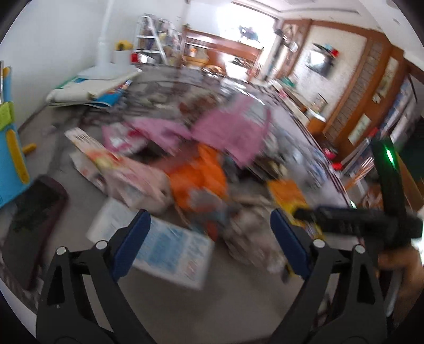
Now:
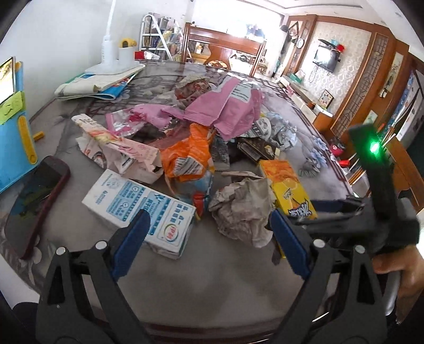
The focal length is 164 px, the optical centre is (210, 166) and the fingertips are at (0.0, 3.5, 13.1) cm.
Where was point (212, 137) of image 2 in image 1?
[222, 159]
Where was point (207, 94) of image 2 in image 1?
[217, 113]
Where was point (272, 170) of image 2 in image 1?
[280, 191]
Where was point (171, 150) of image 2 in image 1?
[181, 177]
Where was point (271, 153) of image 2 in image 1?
[276, 171]
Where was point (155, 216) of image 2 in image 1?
[172, 252]
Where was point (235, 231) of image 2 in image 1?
[248, 257]
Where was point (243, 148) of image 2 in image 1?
[249, 167]
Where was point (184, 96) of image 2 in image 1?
[190, 111]
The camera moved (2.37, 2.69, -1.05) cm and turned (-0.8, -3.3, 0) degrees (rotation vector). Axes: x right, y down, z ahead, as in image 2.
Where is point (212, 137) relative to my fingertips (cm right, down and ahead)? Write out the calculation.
Match in image 1: (222, 159)
Lens distortion: small
Corrected for the turn = (222, 159) rotated by (0.8, 3.3, 0) degrees = (232, 157)
Parallax in x = 232 − 212 = 20 px
Pixels from centre = 232 − 210 = 22 px
Depth = (focal length × move right − pixels from centre × move ahead) / parallax = (164 × 2.37 − 22 × (-1.05)) / 20 = (388.68 − (-23.1)) / 20 = 411.78 / 20 = 20.6 cm
Right of the camera = (x − centre x) × depth / focal length = (212 − 210) × 20.6 / 164 = 0.3 cm
Down from the camera = (y − centre y) × depth / focal length = (137 − 166) × 20.6 / 164 = -3.6 cm
Offset = (right, down, depth) − fingertips = (0.3, -3.6, 20.6) − (0.0, 3.5, 13.1) = (0.3, -7.1, 7.5) cm
Between the fingers? no
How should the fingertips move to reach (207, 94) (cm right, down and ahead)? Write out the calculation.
Match in image 1: (217, 113)
Lens distortion: small
Corrected for the turn = (217, 113) rotated by (0.8, 3.3, 0) degrees = (227, 110)
Parallax in x = 227 − 207 = 20 px
Pixels from centre = 227 − 210 = 17 px
Depth = (focal length × move right − pixels from centre × move ahead) / parallax = (164 × 2.37 − 17 × (-1.05)) / 20 = (388.68 − (-17.85)) / 20 = 406.53 / 20 = 20.3 cm
Right of the camera ≈ -0.5 cm
Down from the camera ≈ -9.6 cm
Offset = (right, down, depth) − fingertips = (-0.5, -9.6, 20.3) − (0.0, 3.5, 13.1) = (-0.5, -13.1, 7.2) cm
Between the fingers? no
